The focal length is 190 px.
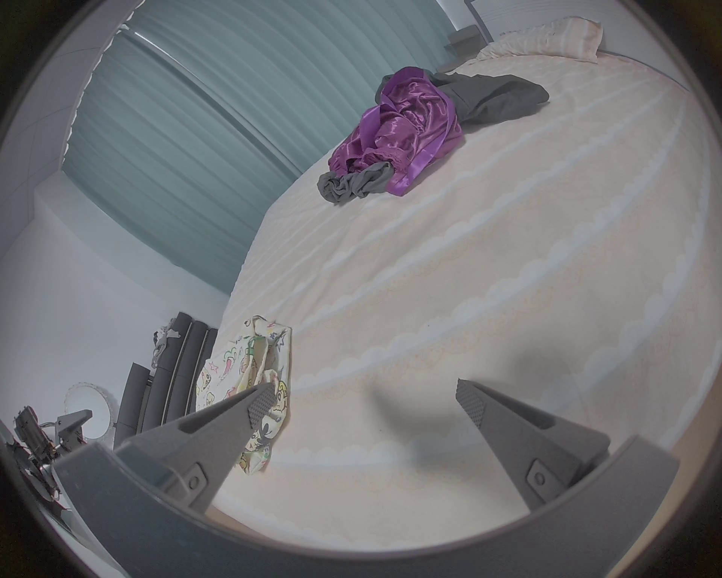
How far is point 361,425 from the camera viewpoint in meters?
0.131

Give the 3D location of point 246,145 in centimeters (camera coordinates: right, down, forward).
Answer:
(-83.9, -106.4, 110.5)

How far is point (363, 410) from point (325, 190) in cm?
34.7

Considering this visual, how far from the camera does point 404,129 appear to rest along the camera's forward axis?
223mm

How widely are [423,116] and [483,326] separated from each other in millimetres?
329

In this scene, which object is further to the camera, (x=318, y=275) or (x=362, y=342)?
(x=318, y=275)

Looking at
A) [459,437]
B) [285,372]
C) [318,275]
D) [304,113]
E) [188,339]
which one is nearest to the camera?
[459,437]

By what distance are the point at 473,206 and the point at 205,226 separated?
2079 millimetres

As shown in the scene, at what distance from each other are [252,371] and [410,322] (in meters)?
0.194

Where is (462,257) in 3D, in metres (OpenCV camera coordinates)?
(0.087, -0.028, 0.154)

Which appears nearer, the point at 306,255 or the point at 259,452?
the point at 259,452

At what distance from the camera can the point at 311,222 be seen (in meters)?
0.437

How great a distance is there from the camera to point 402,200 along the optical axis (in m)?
0.255

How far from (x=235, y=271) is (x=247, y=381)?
2.124m

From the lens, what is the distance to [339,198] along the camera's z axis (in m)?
0.364

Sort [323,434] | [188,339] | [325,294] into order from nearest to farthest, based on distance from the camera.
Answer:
[323,434] < [325,294] < [188,339]

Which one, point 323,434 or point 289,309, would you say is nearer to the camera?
point 323,434

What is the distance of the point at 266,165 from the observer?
4.108 feet

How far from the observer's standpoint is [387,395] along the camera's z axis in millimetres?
134

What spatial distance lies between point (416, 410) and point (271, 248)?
1.906 feet

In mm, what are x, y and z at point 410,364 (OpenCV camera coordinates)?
(37, 55, 137)

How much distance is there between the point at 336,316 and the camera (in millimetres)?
216

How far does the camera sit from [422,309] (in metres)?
0.154
